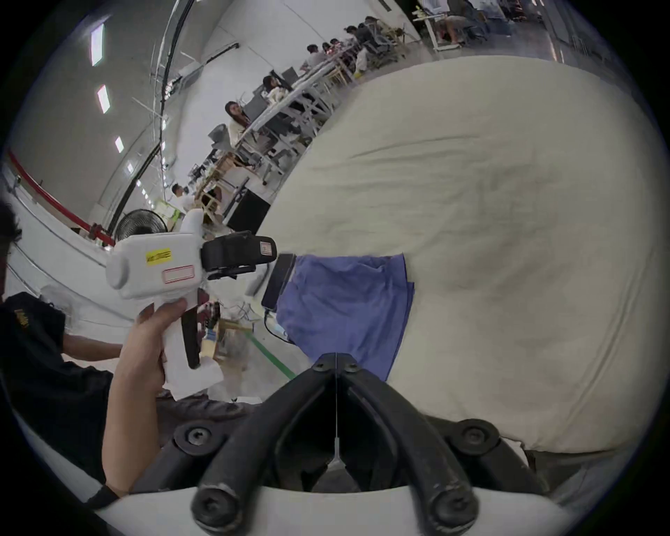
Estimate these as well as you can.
Tell me how far into the scene the surface at 413,225 sits, measured from the camera. Round it. Don't use digits. -> Thirty-four centimetres.
Please report the distance between the lens and the surface at 283,248. Round it. Don't use digits. -> Fifty-nine centimetres.
quick q: the surface at 469,228 under 10 centimetres from the cam? Answer yes or no. -> No.
